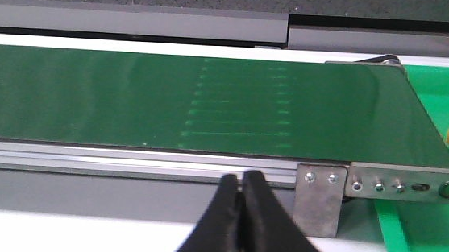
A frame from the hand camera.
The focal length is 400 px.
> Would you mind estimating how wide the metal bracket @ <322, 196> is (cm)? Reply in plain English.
Width-wise, the metal bracket @ <322, 196> comes in at 3.4 centimetres.
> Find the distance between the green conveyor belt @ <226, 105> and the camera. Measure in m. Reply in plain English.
The green conveyor belt @ <226, 105> is at a depth of 0.326 metres.
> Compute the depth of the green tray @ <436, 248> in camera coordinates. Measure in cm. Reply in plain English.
Relative to the camera, the green tray @ <436, 248> sits at a depth of 29.0 centimetres.
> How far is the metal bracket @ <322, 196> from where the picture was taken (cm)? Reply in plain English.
The camera sees the metal bracket @ <322, 196> at a depth of 28.0 centimetres.
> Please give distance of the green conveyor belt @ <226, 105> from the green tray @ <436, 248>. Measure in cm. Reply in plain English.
The vector from the green conveyor belt @ <226, 105> to the green tray @ <436, 248> has a length of 18.8 centimetres.
